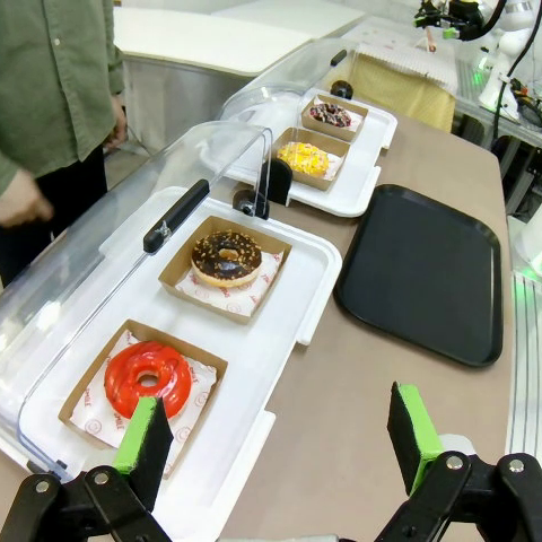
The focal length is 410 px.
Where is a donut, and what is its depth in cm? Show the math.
Position in the image: (148, 358)
Edge pixels: (104, 380), (191, 378)
Size in pixels = √((191 − 104)² + (380 − 378)²) = 87 px
Real size ≈ 9.1 cm
Depth = focal length × real size / size in pixels = 410 × 9.1 / 87 = 42.9 cm
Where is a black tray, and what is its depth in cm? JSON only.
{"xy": [419, 279], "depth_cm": 58.9}
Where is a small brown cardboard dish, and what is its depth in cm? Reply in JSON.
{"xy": [181, 264], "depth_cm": 52.9}
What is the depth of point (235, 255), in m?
0.543
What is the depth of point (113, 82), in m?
0.749
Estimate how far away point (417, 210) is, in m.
0.701
